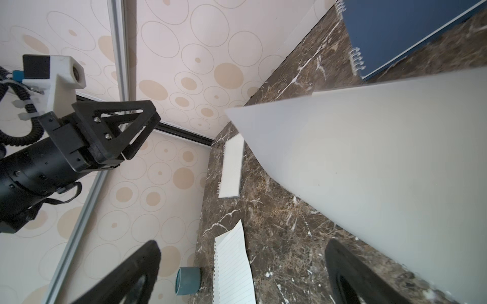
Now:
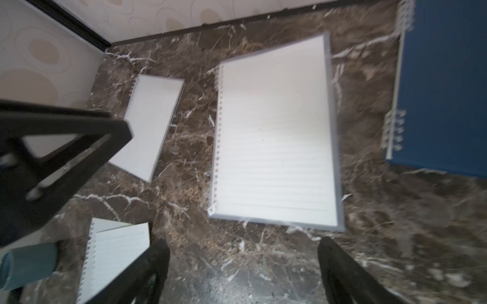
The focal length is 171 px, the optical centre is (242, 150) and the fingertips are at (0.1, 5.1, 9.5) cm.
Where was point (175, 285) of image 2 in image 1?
[262, 254]
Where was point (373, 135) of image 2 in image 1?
[349, 74]
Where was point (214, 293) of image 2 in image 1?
[286, 245]
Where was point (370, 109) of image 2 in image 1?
[343, 62]
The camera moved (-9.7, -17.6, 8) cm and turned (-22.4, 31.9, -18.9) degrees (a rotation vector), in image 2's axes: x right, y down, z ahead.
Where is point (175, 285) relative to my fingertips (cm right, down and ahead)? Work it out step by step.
In image 1: (262, 254)
Lens distortion: small
Without the rotation = (262, 254) rotated by (22.4, -31.9, 18.9) degrees = (141, 169)
Shift in y = 169 - 285 = -116 px
Pixels from centre = 169 - 150 = 19 px
Depth = (focal length × move down - pixels from centre × move ahead) / shift = (171 × (-17.6) - 19 × 8) / (-116) = (-3009.6 - 152) / (-116) = -3161.6 / (-116) = 27.3 cm
Right of the camera ≈ -10.7 cm
Down from the camera ≈ 20.1 cm
Offset = (right, down, depth) - fingertips = (-10.7, 20.1, 27.3) - (0.1, 5.1, 9.5) = (-10.8, 15.0, 17.8) cm
Is that point where the fingertips would close? no
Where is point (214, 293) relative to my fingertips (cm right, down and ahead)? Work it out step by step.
In image 1: (286, 245)
Lens distortion: small
Without the rotation = (286, 245) rotated by (22.4, -31.9, 18.9) degrees = (168, 165)
Shift in y = 165 - 293 = -128 px
Pixels from centre = 165 - 150 = 15 px
Depth = (focal length × move down - pixels from centre × move ahead) / shift = (171 × (-17.6) - 15 × 8) / (-128) = (-3009.6 - 120) / (-128) = -3129.6 / (-128) = 24.4 cm
Right of the camera ≈ -4.0 cm
Down from the camera ≈ 19.1 cm
Offset = (right, down, depth) - fingertips = (-4.0, 19.1, 24.4) - (0.1, 5.1, 9.5) = (-4.1, 14.0, 14.9) cm
Is that point where the fingertips would close? no
